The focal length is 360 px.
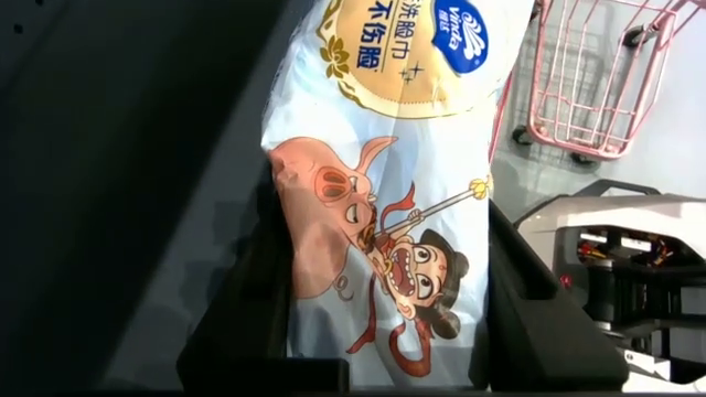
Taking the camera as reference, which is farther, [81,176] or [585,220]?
[585,220]

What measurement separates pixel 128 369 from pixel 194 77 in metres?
0.182

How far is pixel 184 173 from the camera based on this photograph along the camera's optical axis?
0.743 ft

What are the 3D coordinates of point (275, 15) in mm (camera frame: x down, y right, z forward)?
(-137, -53, 259)

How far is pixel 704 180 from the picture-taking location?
104.5cm

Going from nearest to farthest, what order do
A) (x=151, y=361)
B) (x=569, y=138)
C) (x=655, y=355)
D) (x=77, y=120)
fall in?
(x=151, y=361)
(x=77, y=120)
(x=655, y=355)
(x=569, y=138)

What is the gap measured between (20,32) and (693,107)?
1567 mm

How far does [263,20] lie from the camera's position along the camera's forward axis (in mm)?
257

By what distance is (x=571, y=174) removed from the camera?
1.071m

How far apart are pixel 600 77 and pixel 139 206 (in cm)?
135.4

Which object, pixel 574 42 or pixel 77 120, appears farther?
pixel 574 42

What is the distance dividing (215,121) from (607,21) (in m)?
1.438

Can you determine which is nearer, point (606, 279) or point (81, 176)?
point (81, 176)

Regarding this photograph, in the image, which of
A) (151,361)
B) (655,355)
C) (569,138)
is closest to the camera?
(151,361)

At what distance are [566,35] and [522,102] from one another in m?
0.253

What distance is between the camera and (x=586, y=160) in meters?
1.075

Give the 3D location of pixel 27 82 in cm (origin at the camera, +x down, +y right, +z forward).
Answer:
(-8.3, -21.6, 24.4)

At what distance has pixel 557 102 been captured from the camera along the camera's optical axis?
113.0 centimetres

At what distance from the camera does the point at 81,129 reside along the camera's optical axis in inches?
9.37

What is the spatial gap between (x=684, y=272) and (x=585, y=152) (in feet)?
1.281

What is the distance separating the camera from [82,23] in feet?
0.849

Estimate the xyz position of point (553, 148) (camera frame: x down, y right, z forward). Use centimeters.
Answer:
(-17.5, 62.0, 109.2)

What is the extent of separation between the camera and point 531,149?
108.7 cm
